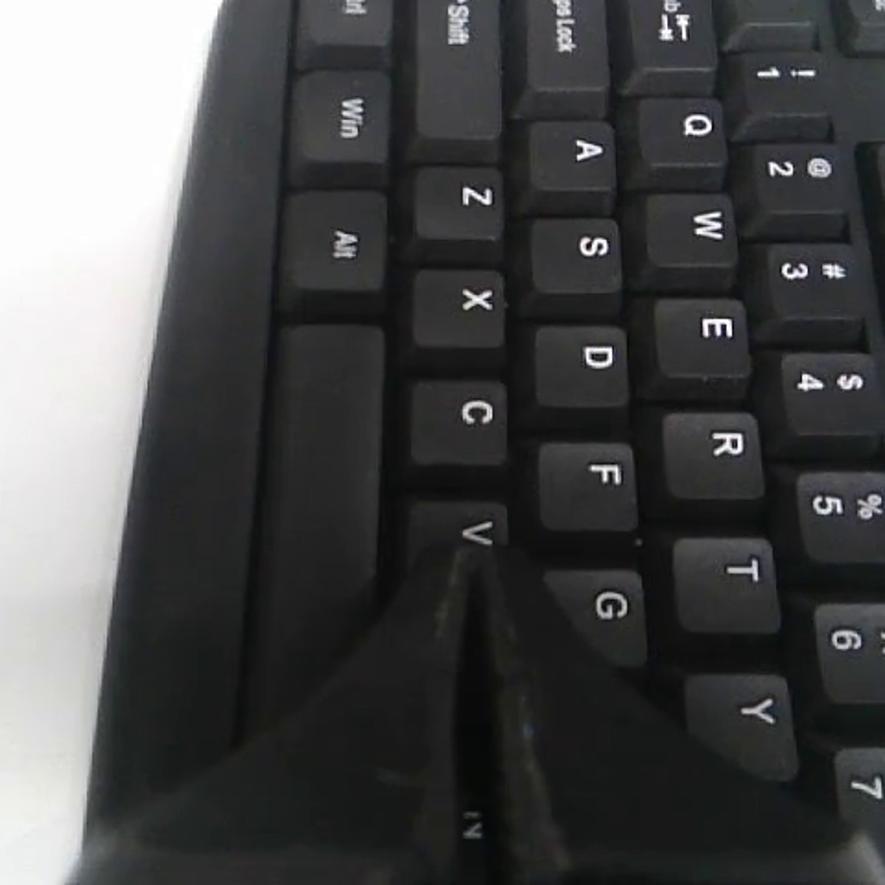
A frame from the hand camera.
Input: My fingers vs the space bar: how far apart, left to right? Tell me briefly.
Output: Maybe 2.3 cm left.
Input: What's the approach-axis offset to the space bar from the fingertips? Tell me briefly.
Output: 1.7 cm forward.
